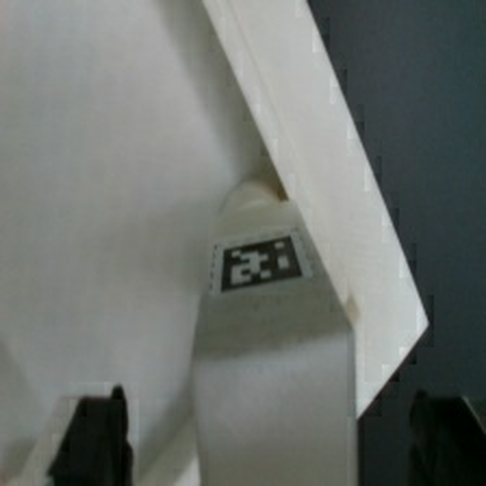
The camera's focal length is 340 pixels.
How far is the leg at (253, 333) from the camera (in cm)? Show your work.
Physical size ≈ 3.0 cm
Opposite edges: (198, 333), (352, 333)
Apparent size = 352 − 198 = 154 px
Distance from the camera = focal length × physical size / apparent size = 340 × 3.0 / 154 = 6.6 cm
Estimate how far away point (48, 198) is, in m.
0.141
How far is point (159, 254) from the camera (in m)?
0.146
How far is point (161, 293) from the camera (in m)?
0.148
